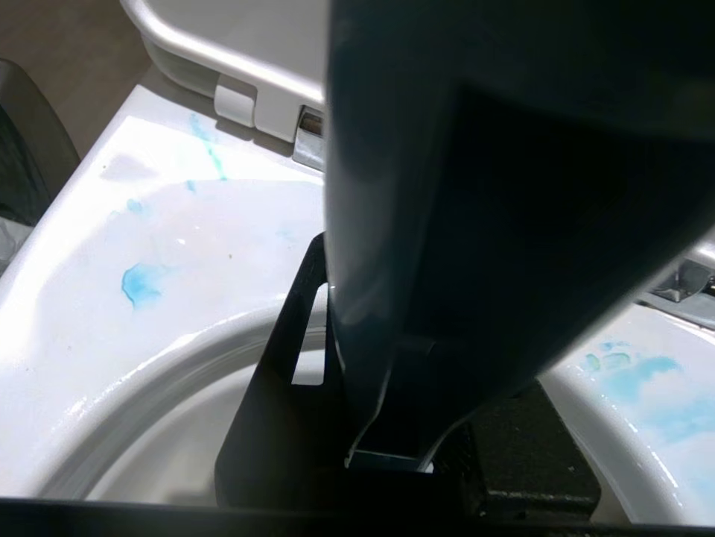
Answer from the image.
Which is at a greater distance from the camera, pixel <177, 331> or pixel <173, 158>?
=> pixel <173, 158>
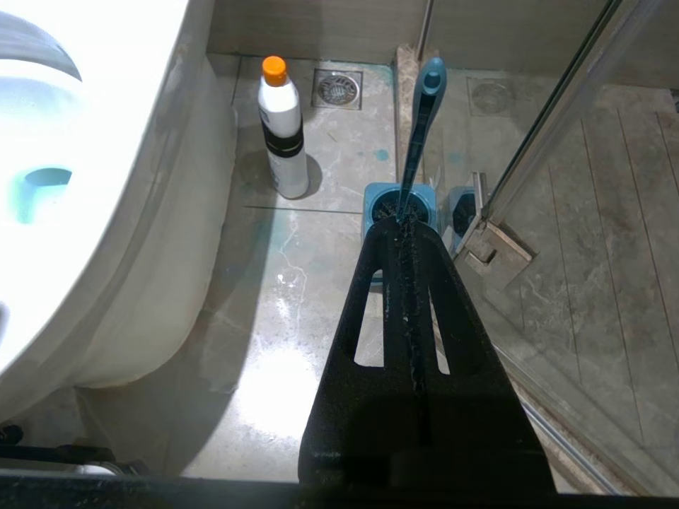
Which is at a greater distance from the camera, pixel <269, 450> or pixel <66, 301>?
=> pixel <269, 450>
